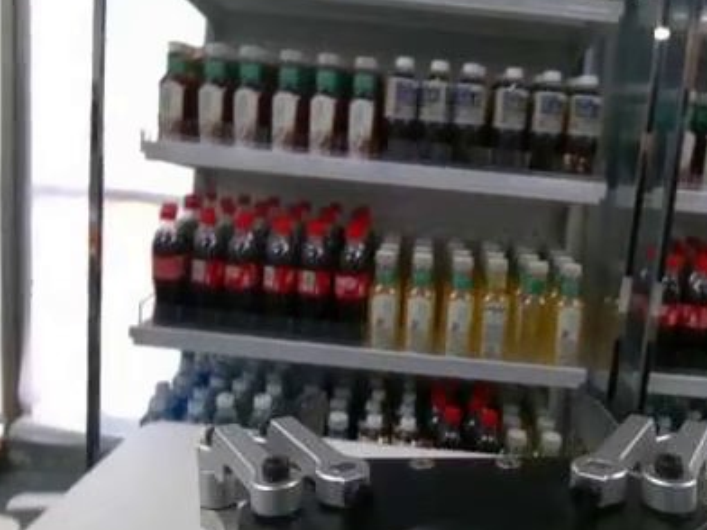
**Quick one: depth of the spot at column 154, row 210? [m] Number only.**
1.69

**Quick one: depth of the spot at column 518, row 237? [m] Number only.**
1.40

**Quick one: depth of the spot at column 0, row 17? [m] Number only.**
1.77

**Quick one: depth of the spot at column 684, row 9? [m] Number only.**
0.90

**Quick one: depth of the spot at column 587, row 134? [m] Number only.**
1.10

